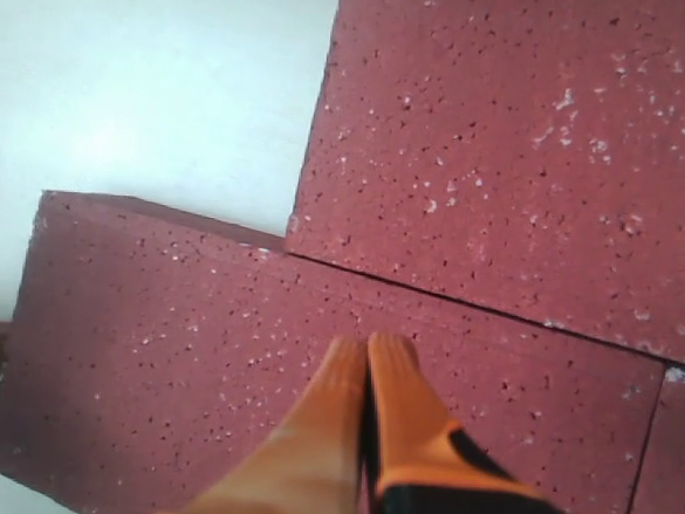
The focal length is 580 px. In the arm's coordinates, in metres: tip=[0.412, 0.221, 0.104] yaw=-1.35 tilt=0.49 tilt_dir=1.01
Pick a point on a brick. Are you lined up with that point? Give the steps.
Brick: at (170, 336)
Spot straight below the gripper: (444, 318)
Offset right in the image ≈ -0.104 m
Offset up in the image ≈ -0.015 m
Image right, in the arm's axes = (cos(yaw), sin(yaw)) = (cos(-1.35), sin(-1.35)) = (0.219, -0.976)
Image up, in the arm's axes = (-sin(yaw), cos(yaw)) = (0.976, 0.219)
Move = offset right · image right + offset up · image up = -0.104 · (0.219, -0.976) + (-0.015) · (0.976, 0.219) = (-0.037, 0.098) m
New position = tip + move = (0.412, 0.221) + (-0.037, 0.098) = (0.375, 0.319) m
Length of the move = √((-0.037)² + 0.098²) = 0.105 m
Lined up (within 0.02 m)? 0.105 ≥ 0.02, so no
